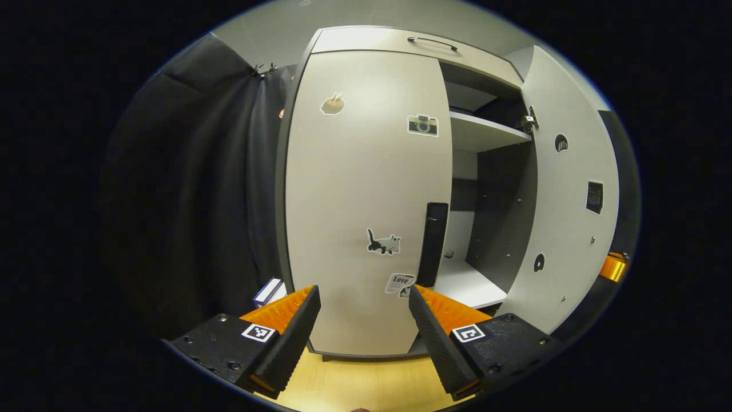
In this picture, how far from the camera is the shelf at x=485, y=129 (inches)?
11.4in
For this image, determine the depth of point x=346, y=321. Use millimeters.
293mm
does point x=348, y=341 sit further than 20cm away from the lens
yes
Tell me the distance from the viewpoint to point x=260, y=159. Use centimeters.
65.8cm
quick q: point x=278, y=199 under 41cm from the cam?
yes
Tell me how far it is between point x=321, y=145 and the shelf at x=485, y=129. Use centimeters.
33.1cm
